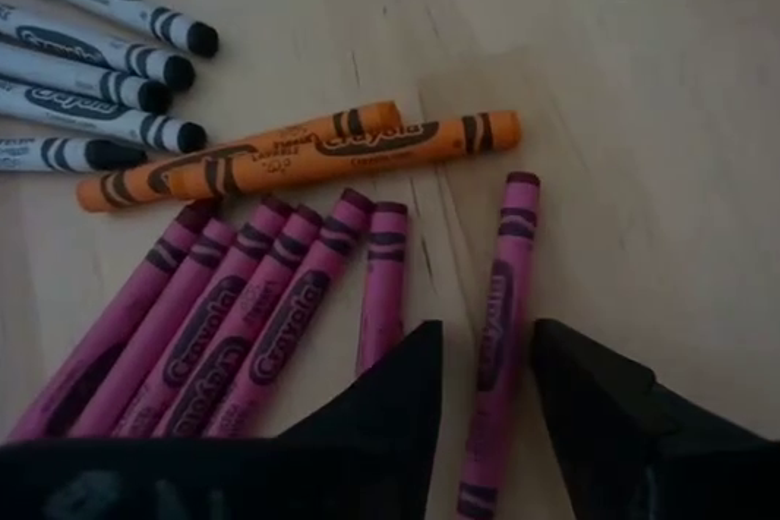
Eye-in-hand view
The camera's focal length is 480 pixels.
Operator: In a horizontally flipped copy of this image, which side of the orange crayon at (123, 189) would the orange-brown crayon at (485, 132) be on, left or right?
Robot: left
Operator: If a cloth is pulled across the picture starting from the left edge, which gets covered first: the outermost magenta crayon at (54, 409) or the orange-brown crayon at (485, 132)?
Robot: the outermost magenta crayon
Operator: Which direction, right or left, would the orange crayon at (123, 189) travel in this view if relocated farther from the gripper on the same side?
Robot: left
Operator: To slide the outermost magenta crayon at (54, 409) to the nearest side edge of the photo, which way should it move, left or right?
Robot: left
